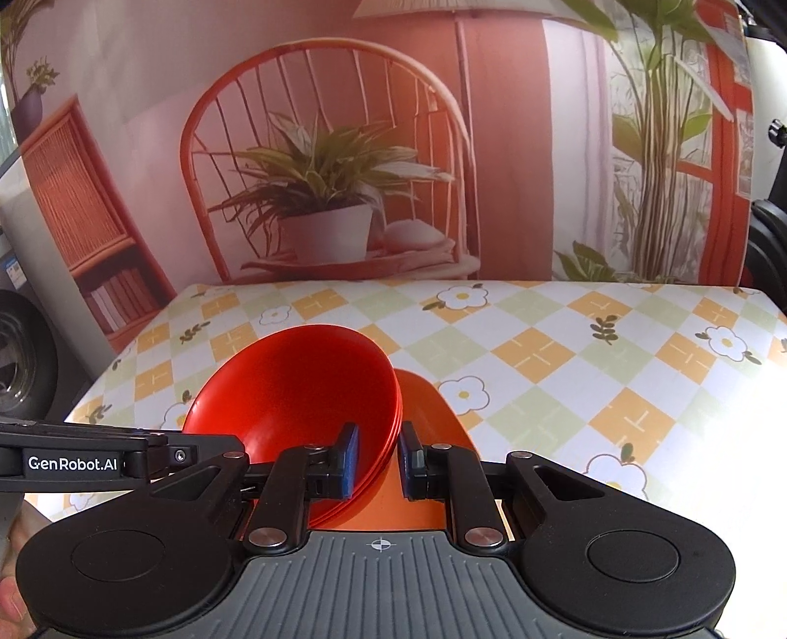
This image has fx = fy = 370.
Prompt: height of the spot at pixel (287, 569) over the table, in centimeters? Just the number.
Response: 16.7

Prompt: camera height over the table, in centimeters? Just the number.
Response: 22.2

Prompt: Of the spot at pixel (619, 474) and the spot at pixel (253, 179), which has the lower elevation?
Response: spot at pixel (619, 474)

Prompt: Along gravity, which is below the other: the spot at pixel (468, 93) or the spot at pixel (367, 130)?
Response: spot at pixel (367, 130)

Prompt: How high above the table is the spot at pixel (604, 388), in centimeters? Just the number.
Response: 0.0

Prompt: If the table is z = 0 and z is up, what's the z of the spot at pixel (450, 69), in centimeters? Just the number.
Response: 25.2

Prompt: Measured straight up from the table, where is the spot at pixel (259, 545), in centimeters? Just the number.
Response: 16.7

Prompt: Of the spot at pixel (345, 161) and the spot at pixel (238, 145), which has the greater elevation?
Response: spot at pixel (238, 145)

